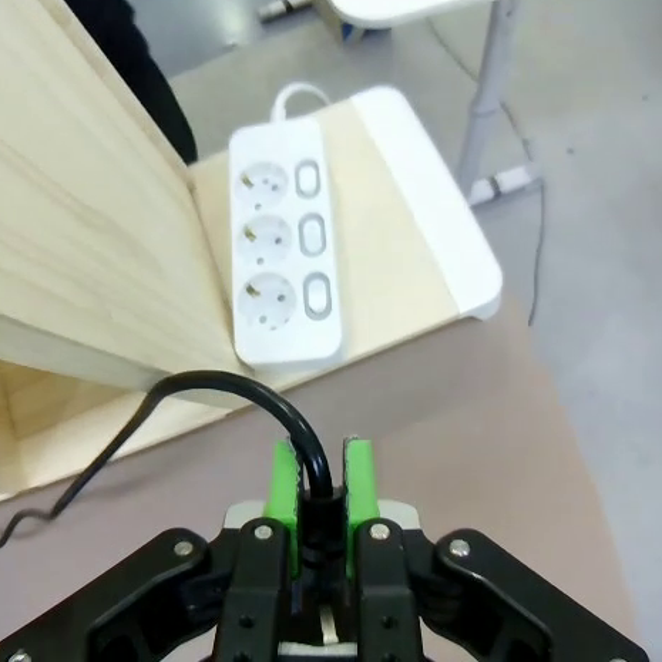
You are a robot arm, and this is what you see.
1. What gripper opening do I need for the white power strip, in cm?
Something like 7.0 cm.
